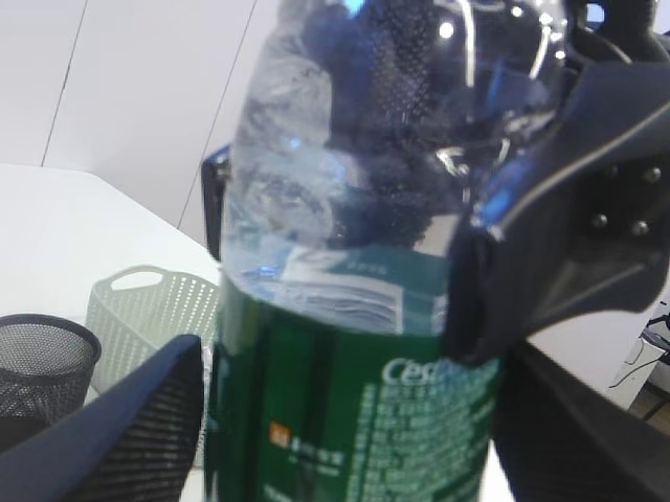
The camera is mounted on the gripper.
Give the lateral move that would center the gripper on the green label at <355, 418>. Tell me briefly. 1 mm to the right.
